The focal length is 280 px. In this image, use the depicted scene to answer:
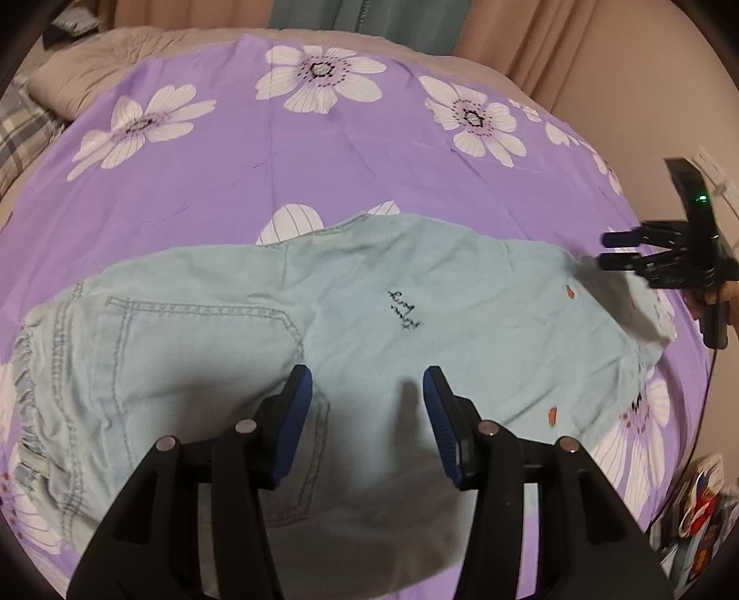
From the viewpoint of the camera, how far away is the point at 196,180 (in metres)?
0.207

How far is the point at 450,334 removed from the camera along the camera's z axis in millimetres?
169

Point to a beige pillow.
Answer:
(78, 74)

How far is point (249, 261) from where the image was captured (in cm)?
14.3

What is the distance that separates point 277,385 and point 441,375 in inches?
2.75

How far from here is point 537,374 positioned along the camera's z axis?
16.9 cm

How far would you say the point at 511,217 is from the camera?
0.285 meters

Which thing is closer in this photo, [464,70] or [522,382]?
[522,382]

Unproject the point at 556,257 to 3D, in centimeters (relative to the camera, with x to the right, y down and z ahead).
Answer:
(19.4, -4.7, 24.9)

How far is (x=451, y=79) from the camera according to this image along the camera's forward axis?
1.444 feet

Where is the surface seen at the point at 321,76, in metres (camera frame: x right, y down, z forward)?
(-0.084, -0.383, 0.363)

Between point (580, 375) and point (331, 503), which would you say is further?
point (580, 375)

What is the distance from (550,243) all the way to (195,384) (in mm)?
352

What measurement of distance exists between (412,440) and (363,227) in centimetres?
13.1

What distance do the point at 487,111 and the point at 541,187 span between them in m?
0.205

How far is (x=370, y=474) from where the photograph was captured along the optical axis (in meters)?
0.107

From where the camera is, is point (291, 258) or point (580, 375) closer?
point (291, 258)

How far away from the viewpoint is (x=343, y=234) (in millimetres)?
175
